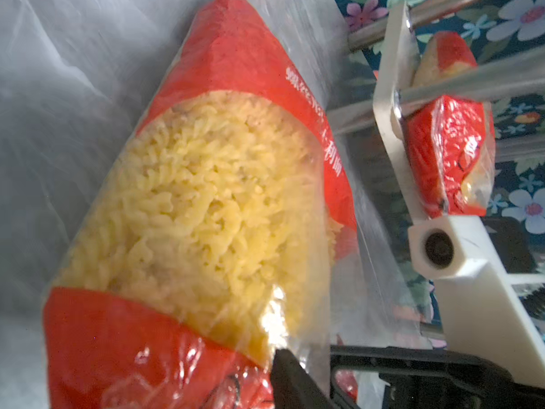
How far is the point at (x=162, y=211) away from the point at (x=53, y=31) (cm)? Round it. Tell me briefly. A string stretched from the point at (x=162, y=211) to the point at (x=53, y=31) would measure 9 cm.
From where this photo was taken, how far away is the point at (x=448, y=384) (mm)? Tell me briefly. From where the picture was taken, the point at (x=448, y=384) is about 162 mm away.
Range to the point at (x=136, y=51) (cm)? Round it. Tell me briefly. The point at (x=136, y=51) lies at roughly 14 cm from the camera.
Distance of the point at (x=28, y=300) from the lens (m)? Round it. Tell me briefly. The z-distance from the camera to the point at (x=28, y=300) is 0.09 m.
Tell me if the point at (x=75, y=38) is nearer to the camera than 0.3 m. Yes.
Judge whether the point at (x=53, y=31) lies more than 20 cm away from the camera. No.
